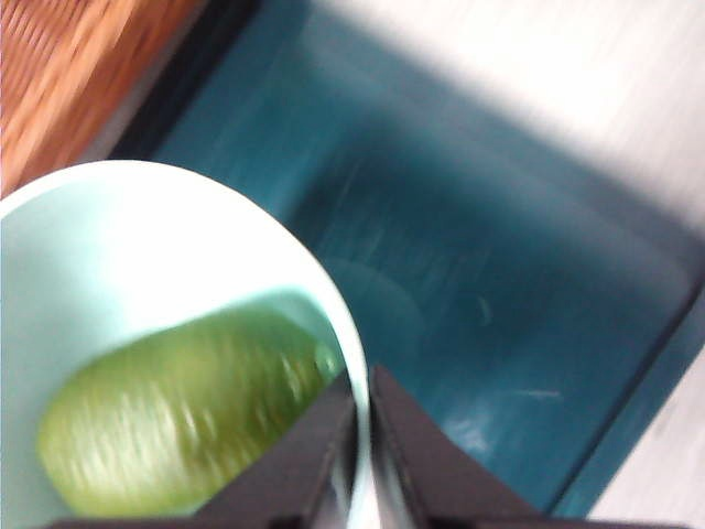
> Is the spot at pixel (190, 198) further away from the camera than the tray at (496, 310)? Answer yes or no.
no
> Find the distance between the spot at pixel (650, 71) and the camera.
about 21.5 centimetres
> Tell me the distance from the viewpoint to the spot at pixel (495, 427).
about 21.0 centimetres
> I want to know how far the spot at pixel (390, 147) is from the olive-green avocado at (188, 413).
about 15.3 centimetres
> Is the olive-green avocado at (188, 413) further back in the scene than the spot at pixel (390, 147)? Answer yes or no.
no
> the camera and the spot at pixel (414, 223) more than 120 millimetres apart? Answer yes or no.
yes
